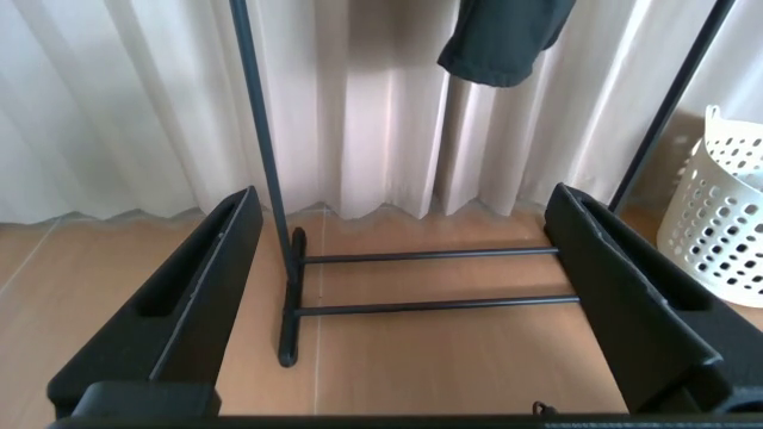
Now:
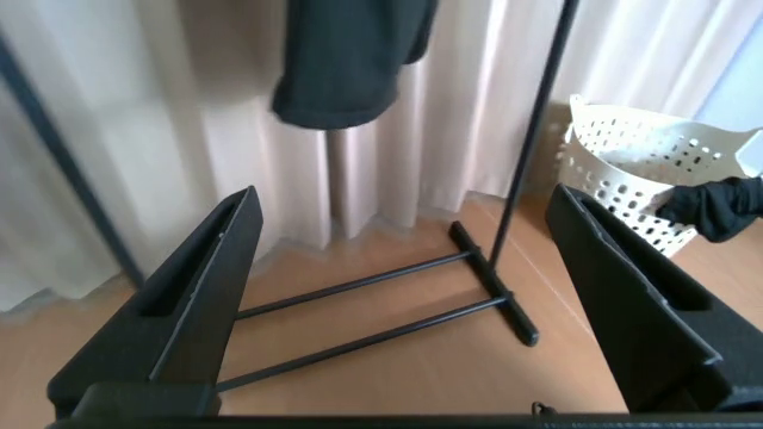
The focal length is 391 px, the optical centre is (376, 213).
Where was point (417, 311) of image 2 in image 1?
[500, 291]
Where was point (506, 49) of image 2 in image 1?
[641, 51]
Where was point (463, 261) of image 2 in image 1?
[553, 256]
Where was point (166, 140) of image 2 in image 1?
[312, 95]
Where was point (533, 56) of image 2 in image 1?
[670, 60]
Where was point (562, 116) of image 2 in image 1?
[693, 129]
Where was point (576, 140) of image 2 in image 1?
[706, 155]
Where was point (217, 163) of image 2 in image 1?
[348, 122]
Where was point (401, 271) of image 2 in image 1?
[490, 251]
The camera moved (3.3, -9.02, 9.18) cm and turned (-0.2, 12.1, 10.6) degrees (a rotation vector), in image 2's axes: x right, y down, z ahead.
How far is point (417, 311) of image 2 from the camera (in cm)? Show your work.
In image 1: (500, 291)
Lens distortion: small
With the camera's turn undone = (500, 291) rotated by (0.2, -12.1, -10.6) degrees = (425, 270)
Shift in y = 270 - 311 = -41 px
Pixels from centre = 270 - 213 = 57 px
Depth = (focal length * move down - pixels from centre * move ahead) / shift = (391 * (-9.02) - 57 * 9.18) / (-41) = (-3526.82 - 523.26) / (-41) = -4050.08 / (-41) = 98.8 cm
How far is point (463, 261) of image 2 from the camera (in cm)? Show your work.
In image 1: (553, 256)
Lens distortion: small
With the camera's turn undone = (553, 256) rotated by (0.2, -12.1, -10.6) degrees = (466, 228)
Shift in y = 228 - 261 = -33 px
Pixels from centre = 228 - 213 = 15 px
Depth = (focal length * move down - pixels from centre * move ahead) / shift = (391 * (-9.02) - 15 * 9.18) / (-33) = (-3526.82 - 137.7) / (-33) = -3664.52 / (-33) = 111.0 cm
